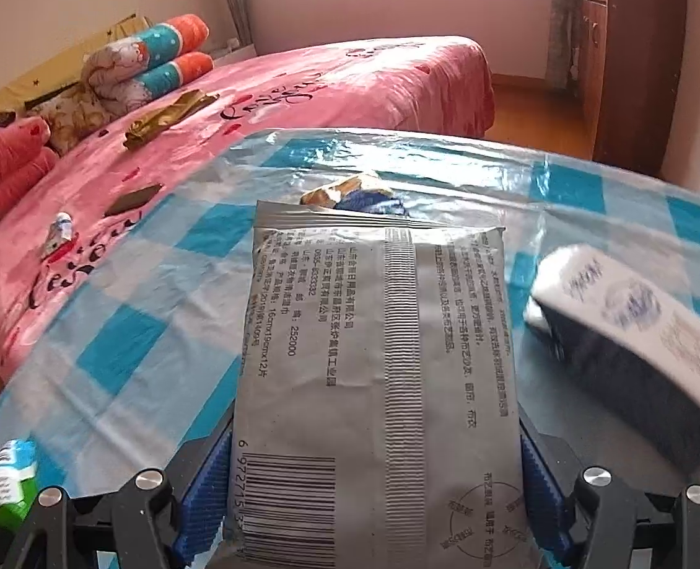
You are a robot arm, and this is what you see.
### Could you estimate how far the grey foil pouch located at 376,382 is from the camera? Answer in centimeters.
The depth is 9.6 centimeters.

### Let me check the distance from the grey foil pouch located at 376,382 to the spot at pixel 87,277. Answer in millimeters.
I get 281 millimeters.

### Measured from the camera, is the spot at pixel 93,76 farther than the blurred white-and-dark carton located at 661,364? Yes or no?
yes

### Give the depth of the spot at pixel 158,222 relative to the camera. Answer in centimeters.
Estimated at 29.3 centimeters.

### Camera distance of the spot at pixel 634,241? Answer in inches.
7.5 inches or so.

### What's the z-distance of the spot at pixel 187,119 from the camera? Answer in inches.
Its depth is about 38.6 inches.

